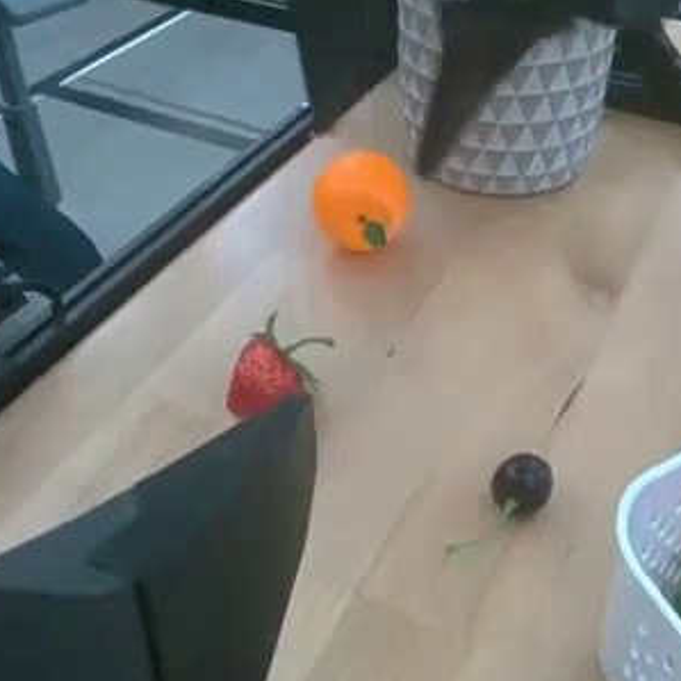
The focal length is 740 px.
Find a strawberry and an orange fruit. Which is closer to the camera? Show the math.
Strawberry: at (272, 376), depth ≈ 32.2 cm
Orange fruit: at (363, 201), depth ≈ 39.4 cm
Comparison: 32.2 < 39.4
Answer: strawberry
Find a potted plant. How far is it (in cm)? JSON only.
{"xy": [520, 156], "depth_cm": 44.5}
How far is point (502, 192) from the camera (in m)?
0.463
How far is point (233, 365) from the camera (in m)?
0.361
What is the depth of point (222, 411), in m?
0.340
